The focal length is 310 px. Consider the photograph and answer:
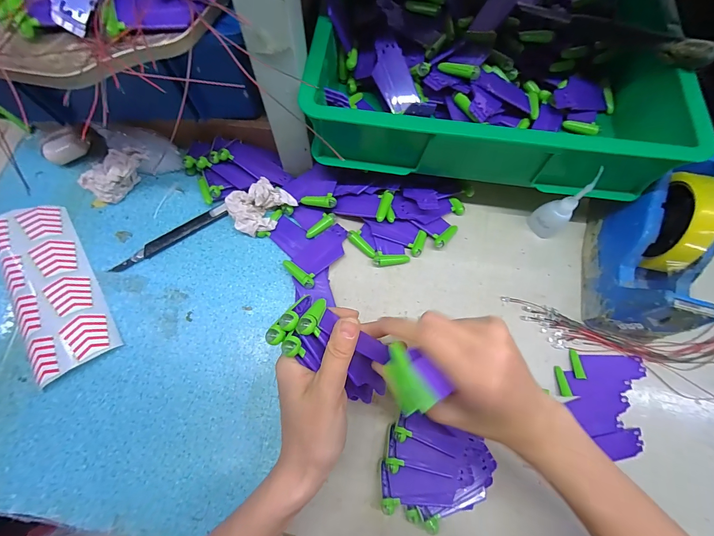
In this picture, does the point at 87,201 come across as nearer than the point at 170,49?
No

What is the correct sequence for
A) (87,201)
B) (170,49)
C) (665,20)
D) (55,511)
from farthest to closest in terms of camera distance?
(87,201)
(665,20)
(55,511)
(170,49)

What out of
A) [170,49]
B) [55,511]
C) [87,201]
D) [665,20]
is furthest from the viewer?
[87,201]

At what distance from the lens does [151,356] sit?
13.47 inches

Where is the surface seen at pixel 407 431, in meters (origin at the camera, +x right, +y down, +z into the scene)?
(0.050, 0.164, 0.314)

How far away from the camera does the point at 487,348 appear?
0.634 feet

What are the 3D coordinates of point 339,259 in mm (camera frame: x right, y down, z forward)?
(-22, -10, 383)

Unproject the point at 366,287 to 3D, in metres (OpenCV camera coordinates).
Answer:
(0.012, 0.024, 0.378)

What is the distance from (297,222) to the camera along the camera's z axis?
1.300 ft

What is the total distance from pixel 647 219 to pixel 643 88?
141 millimetres

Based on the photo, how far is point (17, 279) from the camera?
0.343 meters

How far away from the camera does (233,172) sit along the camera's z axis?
39.1 centimetres

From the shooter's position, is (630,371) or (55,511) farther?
(630,371)

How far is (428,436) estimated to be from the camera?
0.315 meters

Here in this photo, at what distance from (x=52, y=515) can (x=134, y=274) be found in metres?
0.240

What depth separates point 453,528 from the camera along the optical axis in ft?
0.974

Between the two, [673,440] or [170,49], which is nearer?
[170,49]

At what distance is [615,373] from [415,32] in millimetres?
455

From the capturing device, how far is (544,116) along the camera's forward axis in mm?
359

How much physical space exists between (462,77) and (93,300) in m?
0.478

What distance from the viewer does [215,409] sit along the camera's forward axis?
327 mm

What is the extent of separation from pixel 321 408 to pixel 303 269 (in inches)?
7.21

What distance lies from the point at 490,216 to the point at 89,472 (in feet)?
1.710
